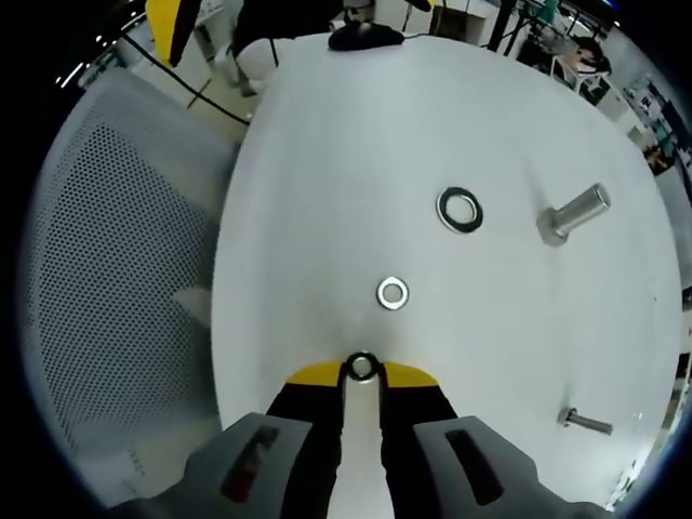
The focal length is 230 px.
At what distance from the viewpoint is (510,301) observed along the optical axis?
12.5 centimetres

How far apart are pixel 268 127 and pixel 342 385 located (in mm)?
204

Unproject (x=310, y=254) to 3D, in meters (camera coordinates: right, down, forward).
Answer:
(-0.027, -0.006, 0.137)

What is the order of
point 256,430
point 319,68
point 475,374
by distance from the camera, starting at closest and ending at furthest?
point 256,430 < point 475,374 < point 319,68

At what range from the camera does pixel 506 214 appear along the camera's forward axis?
0.140 m

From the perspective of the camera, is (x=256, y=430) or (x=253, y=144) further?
(x=253, y=144)

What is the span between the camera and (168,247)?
0.396 feet

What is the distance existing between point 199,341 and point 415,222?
175mm

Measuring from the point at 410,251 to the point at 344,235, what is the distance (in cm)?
4.1

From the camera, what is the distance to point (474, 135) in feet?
0.521

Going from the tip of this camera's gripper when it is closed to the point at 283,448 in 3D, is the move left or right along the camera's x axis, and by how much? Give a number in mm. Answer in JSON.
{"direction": "left", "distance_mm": 23}

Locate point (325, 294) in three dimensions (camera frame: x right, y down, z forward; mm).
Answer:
(-17, 18, 131)

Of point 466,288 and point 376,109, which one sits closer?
point 466,288

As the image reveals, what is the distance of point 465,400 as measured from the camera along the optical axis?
0.365 ft

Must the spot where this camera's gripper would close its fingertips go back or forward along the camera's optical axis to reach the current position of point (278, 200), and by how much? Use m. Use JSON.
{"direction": "forward", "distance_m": 0.022}

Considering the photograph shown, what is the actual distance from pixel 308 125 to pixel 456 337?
0.193 meters

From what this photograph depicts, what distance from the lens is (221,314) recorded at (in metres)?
0.130

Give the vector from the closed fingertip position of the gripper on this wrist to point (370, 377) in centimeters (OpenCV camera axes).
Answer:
(0.5, 0.2, -0.7)

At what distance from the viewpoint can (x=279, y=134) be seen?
164 millimetres

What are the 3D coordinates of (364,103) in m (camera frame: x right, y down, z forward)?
(0.009, -0.145, 0.170)

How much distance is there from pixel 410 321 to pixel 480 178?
119 mm

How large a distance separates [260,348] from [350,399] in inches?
2.44

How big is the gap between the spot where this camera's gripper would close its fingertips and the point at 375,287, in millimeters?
50

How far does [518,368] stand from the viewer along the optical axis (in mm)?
113

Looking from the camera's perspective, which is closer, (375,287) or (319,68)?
(375,287)

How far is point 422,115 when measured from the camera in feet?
0.541

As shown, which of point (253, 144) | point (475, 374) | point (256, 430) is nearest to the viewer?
point (256, 430)
